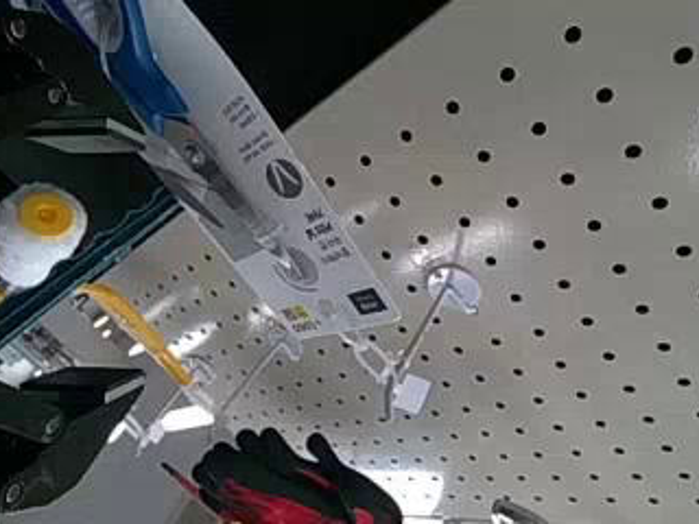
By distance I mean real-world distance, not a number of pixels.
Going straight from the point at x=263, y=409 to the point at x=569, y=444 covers 29.6 cm.
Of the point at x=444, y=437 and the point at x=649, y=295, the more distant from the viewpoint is the point at x=444, y=437.
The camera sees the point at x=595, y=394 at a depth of 30.0 cm.
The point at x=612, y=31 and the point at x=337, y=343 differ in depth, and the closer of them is the point at x=612, y=31.
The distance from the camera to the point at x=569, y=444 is 33.8 cm.
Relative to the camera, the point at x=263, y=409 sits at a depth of 49.8 cm.
